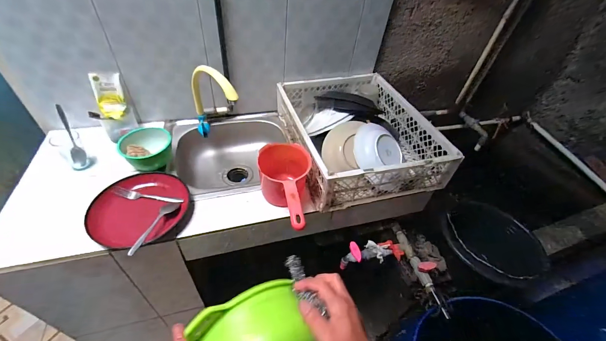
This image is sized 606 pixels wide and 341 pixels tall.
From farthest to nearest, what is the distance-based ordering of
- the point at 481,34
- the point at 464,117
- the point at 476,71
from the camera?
the point at 464,117 > the point at 476,71 > the point at 481,34

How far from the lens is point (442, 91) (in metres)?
1.236

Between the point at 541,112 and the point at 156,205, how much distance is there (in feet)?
6.250

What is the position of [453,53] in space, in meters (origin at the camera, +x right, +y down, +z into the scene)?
(0.599, -0.466, 1.101)

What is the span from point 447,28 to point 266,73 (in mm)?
689

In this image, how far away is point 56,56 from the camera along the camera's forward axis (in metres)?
0.740

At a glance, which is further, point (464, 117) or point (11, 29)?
point (464, 117)

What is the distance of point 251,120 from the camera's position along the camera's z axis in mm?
1036

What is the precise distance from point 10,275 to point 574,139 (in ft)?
7.366

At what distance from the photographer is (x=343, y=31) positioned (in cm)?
91.7

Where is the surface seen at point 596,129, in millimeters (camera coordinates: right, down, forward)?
(1382, -193, 1299)

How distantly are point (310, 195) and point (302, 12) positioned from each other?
0.556m

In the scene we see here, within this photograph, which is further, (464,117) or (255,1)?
(464,117)

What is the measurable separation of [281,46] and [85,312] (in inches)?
38.59

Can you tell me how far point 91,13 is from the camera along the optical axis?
2.288 ft

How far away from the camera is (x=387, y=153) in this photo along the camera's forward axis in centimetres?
76.3

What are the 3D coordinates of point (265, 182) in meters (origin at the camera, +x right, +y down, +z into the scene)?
(-0.097, 0.031, 0.707)

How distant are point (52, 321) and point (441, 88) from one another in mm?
1588

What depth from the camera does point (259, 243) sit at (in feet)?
2.465

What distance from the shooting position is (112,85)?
32.12 inches

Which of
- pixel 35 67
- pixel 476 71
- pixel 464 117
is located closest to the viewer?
pixel 35 67

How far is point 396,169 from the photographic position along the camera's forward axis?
727 millimetres

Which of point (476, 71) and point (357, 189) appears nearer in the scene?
point (357, 189)
